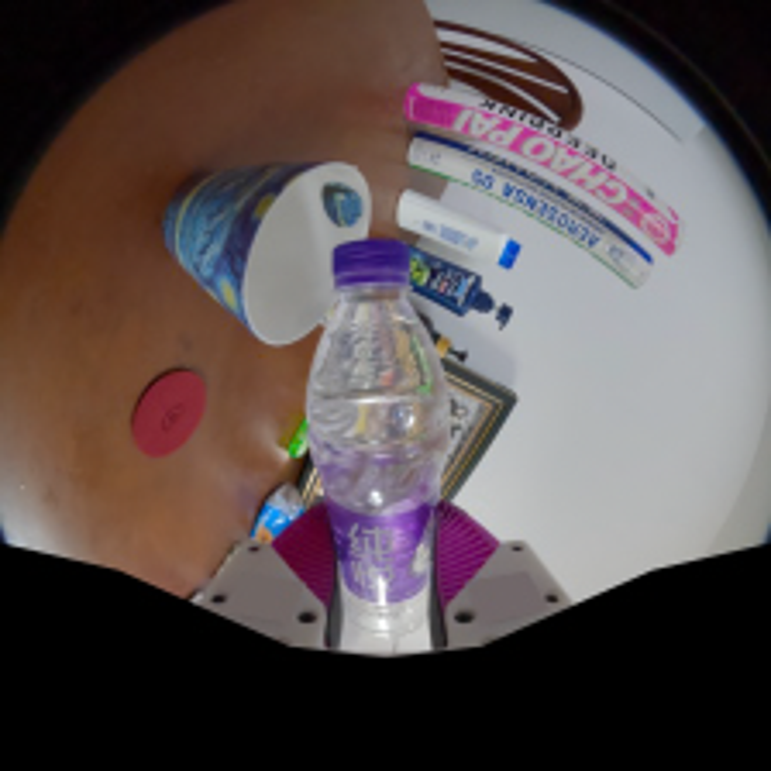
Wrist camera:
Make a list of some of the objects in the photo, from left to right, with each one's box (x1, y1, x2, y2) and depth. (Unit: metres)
1. red round coaster: [131, 372, 207, 458], 0.213 m
2. blue patterned paper cup: [162, 165, 372, 344], 0.095 m
3. blue plastic packet: [251, 485, 303, 544], 0.548 m
4. green plastic object: [289, 420, 306, 458], 0.535 m
5. framed picture: [299, 358, 516, 509], 0.613 m
6. white glue stick: [396, 189, 520, 268], 0.418 m

